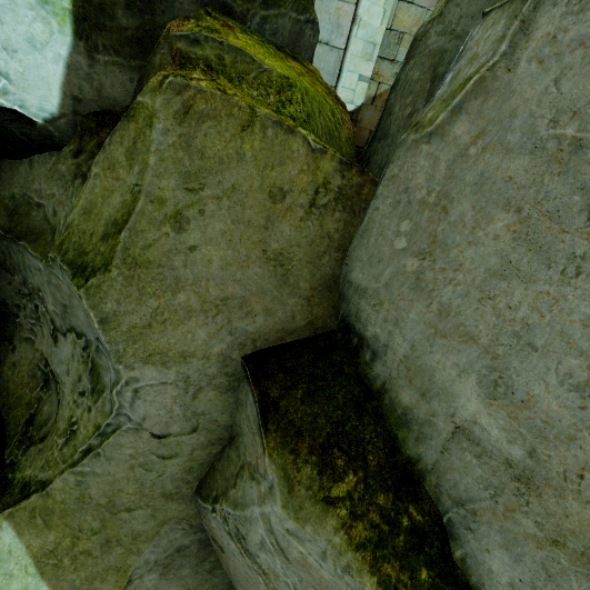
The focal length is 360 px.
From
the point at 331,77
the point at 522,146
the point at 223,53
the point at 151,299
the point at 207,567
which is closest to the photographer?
the point at 522,146

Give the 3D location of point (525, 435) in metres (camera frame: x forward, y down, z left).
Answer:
(1.52, 0.61, -1.01)

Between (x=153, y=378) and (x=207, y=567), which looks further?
(x=207, y=567)

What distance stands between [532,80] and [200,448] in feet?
9.27

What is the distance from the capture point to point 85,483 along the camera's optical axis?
2.69m

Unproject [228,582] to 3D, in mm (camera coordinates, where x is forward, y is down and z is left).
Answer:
(3187, 2644, 610)

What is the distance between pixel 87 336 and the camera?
2.65 m

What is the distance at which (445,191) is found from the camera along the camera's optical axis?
1.76m

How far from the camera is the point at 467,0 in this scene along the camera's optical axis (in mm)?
2522

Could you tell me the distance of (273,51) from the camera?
9.98 feet

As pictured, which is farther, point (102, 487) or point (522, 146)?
point (102, 487)

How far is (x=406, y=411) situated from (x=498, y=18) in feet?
6.52

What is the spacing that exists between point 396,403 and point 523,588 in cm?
97

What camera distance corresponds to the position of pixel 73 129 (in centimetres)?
256

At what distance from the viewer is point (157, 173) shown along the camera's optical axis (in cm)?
221

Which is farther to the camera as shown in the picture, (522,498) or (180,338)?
(180,338)

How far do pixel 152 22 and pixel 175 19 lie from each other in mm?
175

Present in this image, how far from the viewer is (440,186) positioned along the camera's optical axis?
1.77m

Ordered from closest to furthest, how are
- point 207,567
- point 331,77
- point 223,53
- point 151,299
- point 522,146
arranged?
point 522,146
point 151,299
point 223,53
point 207,567
point 331,77

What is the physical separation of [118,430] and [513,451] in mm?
2513

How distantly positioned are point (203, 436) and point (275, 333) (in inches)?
36.8

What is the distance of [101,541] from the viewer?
272cm

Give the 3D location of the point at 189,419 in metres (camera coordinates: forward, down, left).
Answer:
(2.53, 0.89, 0.75)
